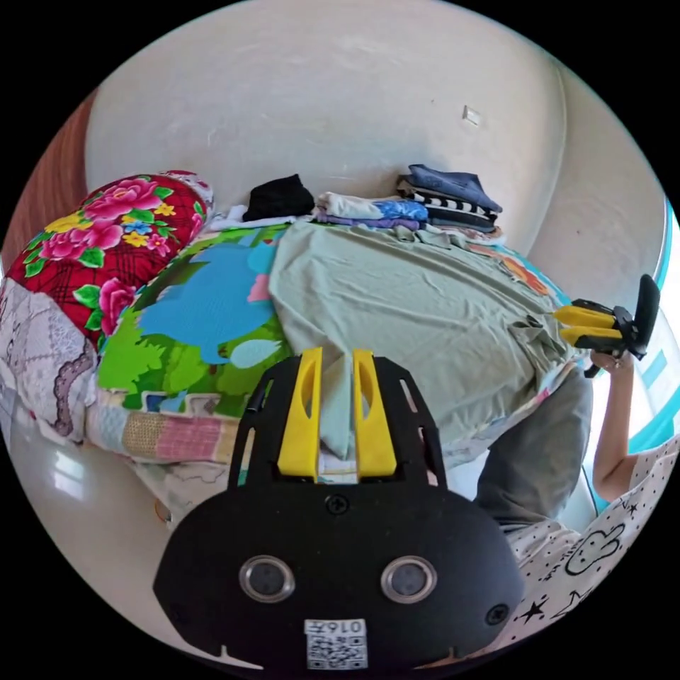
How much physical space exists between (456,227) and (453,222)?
0.040 meters

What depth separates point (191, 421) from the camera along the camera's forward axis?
0.237 m

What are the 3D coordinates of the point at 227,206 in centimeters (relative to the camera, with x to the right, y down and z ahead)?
(-69.5, -83.7, 89.6)

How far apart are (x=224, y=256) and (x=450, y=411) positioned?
0.704m

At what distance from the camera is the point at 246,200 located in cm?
90.8

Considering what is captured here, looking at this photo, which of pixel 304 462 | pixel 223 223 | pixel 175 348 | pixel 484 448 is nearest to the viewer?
pixel 304 462

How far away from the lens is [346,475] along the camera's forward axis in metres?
0.249

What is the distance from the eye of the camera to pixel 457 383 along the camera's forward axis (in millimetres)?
300

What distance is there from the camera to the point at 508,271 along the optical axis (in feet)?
2.048

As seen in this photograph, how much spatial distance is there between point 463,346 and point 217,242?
844 mm

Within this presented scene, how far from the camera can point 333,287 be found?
0.432m

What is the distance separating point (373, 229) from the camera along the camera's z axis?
0.764 meters

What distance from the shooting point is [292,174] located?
86.4 cm

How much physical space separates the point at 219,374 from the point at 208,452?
0.388 feet

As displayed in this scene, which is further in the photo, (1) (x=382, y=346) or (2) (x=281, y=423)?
(1) (x=382, y=346)

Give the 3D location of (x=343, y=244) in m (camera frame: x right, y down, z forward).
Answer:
(-0.002, -0.342, 0.614)

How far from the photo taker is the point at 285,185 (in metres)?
0.848

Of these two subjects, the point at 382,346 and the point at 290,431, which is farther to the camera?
the point at 382,346

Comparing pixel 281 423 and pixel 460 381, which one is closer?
pixel 281 423

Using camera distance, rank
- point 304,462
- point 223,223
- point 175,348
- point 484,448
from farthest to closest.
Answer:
1. point 223,223
2. point 484,448
3. point 175,348
4. point 304,462

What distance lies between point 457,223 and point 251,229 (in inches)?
39.07

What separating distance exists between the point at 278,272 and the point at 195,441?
0.404 m

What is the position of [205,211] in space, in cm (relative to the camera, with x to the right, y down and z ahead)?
(-67.0, -65.8, 69.8)
